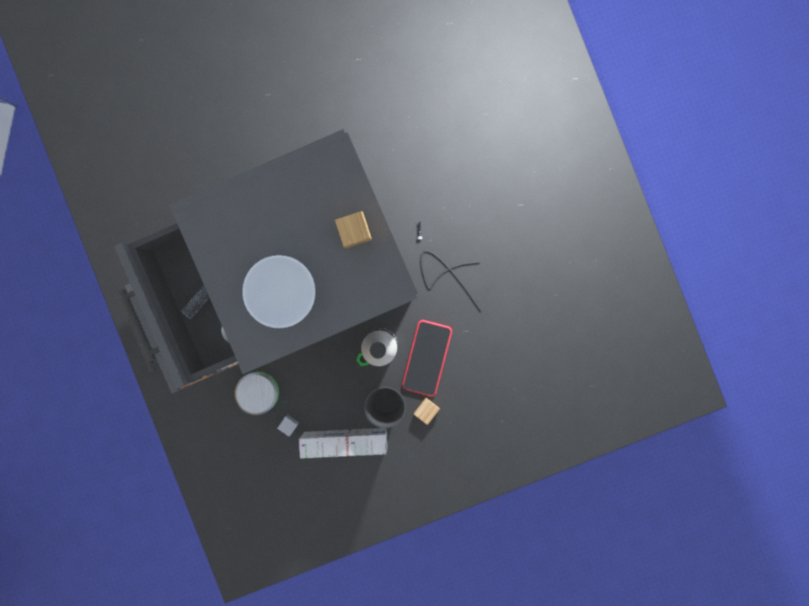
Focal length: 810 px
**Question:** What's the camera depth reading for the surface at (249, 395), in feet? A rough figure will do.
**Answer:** 5 ft

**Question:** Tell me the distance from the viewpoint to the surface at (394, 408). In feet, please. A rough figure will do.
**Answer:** 5 ft

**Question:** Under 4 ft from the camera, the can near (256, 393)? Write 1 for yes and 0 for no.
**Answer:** 0

